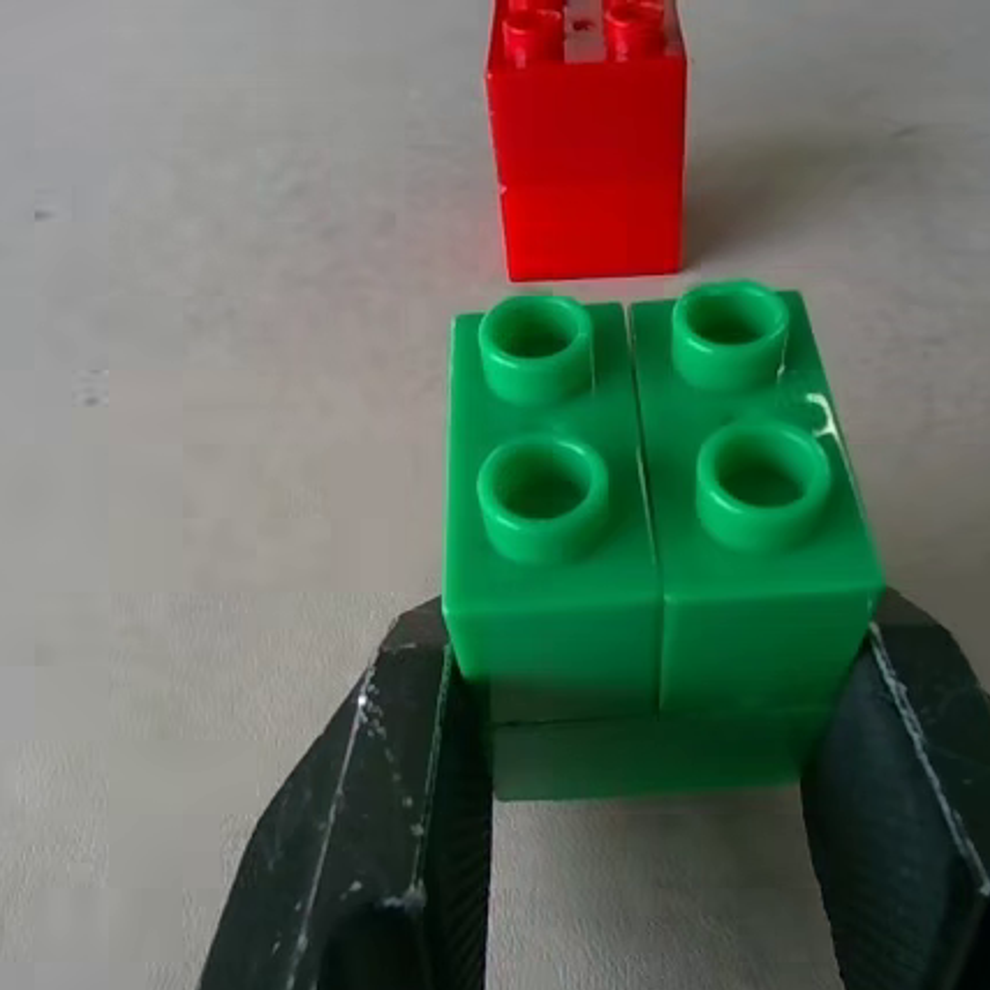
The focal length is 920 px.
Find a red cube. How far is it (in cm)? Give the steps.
Position in the image: (586, 137)
Endpoints: (493, 141), (683, 141)
Span in pixels = 683 - 493 = 190 px
Real span ≈ 3.2 cm
Distance = focal length · real span / span in pixels = 920 · 3.2 / 190 = 15.5 cm
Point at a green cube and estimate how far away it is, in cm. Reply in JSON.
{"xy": [667, 523], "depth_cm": 7.4}
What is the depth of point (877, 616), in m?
0.077
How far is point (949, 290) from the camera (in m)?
0.162
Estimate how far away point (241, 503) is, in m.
0.141
